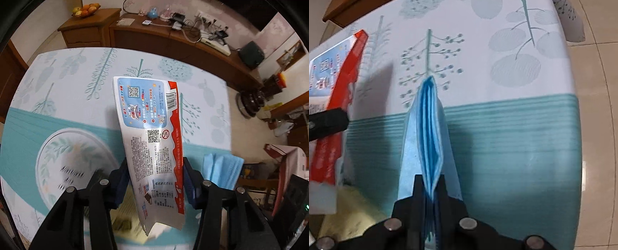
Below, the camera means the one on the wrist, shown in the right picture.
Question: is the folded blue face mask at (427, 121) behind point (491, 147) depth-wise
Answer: Nope.

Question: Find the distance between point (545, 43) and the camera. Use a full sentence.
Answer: Seen from the camera, point (545, 43) lies at a depth of 17.0 centimeters.

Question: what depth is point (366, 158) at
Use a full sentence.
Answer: In camera coordinates, point (366, 158) has a depth of 22.4 centimeters.

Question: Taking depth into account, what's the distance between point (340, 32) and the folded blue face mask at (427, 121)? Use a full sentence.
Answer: A string stretched from point (340, 32) to the folded blue face mask at (427, 121) would measure 38.8 centimeters.

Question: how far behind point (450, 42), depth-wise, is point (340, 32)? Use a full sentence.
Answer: Point (340, 32) is more remote from the camera than point (450, 42) by 14.7 centimeters.

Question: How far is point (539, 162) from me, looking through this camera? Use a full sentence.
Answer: The camera is separated from point (539, 162) by 14.8 centimeters.

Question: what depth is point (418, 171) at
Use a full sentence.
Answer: In this image, the depth of point (418, 171) is roughly 11.0 centimeters.

